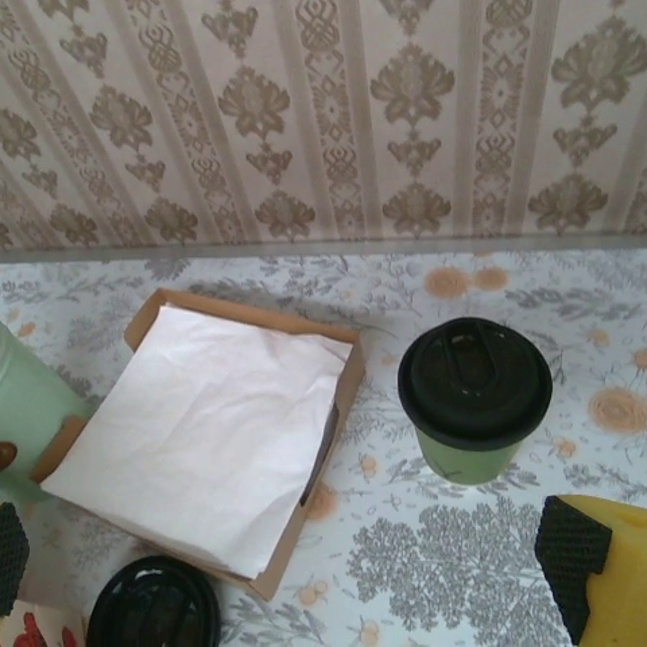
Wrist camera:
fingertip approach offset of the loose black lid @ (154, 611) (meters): 0.18
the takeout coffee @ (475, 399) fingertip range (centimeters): 24
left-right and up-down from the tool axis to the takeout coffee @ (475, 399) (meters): 0.11 to the right, 0.10 down
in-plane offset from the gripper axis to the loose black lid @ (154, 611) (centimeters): 8 to the left, 26 down
